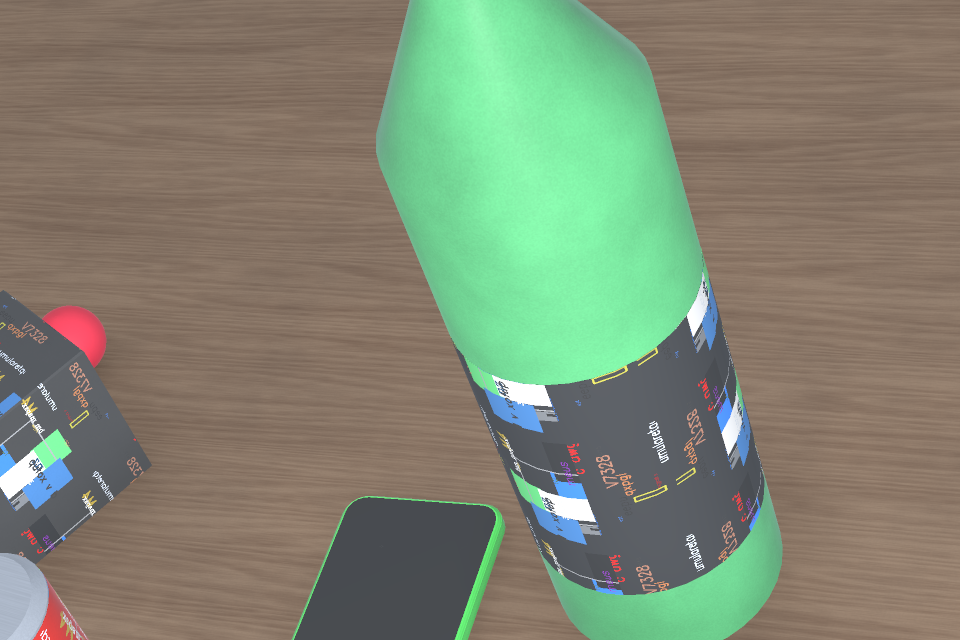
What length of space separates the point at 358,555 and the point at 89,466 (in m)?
0.132

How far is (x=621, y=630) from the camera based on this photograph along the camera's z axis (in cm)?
77.6

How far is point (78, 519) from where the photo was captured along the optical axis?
90.6cm

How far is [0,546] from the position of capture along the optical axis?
2.897 ft

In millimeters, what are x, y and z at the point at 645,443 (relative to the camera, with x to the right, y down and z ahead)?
(54, 41, 700)

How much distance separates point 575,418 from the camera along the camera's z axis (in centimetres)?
68.7

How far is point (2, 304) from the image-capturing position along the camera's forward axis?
0.904 m

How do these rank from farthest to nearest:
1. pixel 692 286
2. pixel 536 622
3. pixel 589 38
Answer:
pixel 536 622 > pixel 692 286 > pixel 589 38

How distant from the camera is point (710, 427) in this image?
0.715 m

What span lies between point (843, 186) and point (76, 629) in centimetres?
39.2

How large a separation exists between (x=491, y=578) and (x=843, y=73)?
30.5 centimetres

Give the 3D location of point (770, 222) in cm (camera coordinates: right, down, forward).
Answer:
(12.6, -4.2, 92.2)

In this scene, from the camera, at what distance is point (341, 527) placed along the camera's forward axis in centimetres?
85.8

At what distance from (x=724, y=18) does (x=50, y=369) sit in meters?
0.372

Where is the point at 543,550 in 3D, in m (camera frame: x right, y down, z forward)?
(0.023, 0.084, 0.771)

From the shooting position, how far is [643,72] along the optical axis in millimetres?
641

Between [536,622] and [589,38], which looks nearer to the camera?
[589,38]

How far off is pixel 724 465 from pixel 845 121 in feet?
0.897

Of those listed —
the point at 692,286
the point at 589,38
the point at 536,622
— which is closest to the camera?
the point at 589,38

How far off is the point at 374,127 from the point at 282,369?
0.514 ft

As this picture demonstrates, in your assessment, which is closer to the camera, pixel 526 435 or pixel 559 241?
pixel 559 241

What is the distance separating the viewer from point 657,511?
2.373 ft

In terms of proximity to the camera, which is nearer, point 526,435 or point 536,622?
point 526,435
